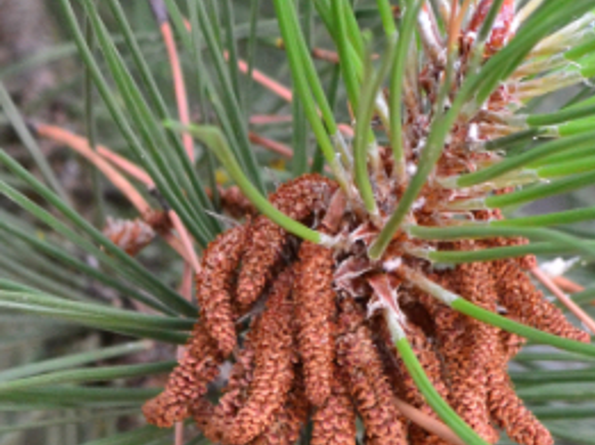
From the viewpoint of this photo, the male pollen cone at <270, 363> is 20.4 cm away.
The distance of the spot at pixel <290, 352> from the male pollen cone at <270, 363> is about 0.4 cm.
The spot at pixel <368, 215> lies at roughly 20.9 cm from the camera.
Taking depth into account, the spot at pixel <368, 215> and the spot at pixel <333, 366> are 2.1 cm apart.
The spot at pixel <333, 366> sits 20.8 cm from the camera.
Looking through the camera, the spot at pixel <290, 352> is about 20.6 cm away.
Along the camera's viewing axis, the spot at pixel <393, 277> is 21.1 cm out.
